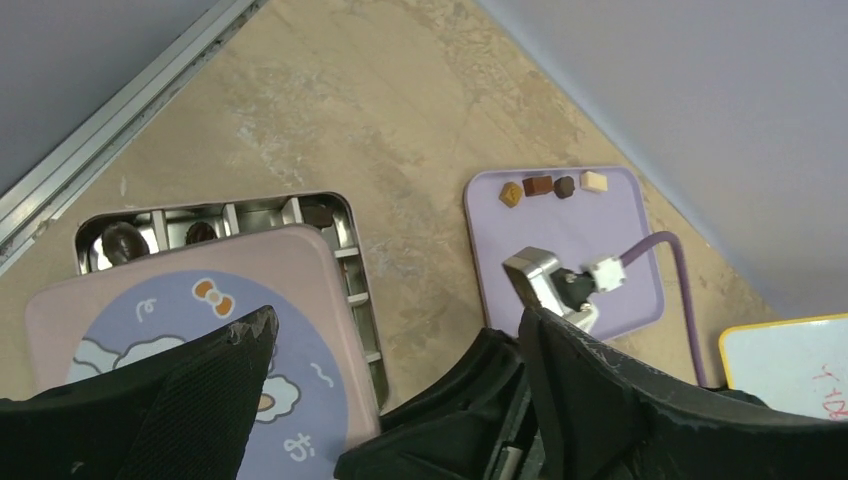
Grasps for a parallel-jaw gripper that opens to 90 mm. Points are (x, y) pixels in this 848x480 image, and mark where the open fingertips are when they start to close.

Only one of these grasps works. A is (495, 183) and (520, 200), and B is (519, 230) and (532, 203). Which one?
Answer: A

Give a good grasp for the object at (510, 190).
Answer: [[495, 184], [521, 205]]

